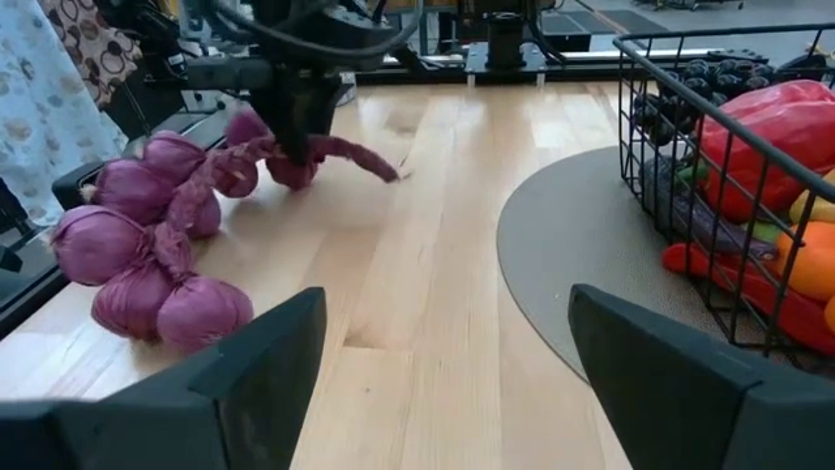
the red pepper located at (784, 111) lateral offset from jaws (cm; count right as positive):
20.8
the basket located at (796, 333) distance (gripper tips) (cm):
22.9
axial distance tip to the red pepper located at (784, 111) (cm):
16.2
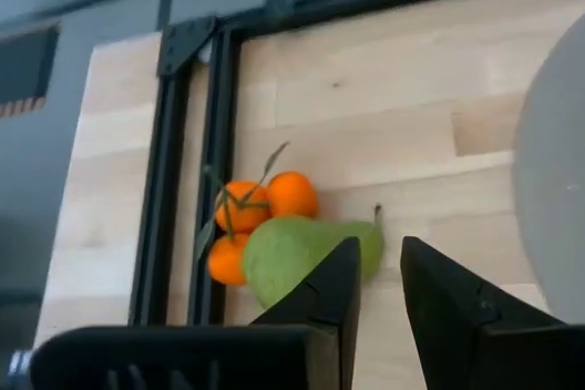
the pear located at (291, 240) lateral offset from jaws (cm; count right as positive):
-4.2
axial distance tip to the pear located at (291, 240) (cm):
9.9
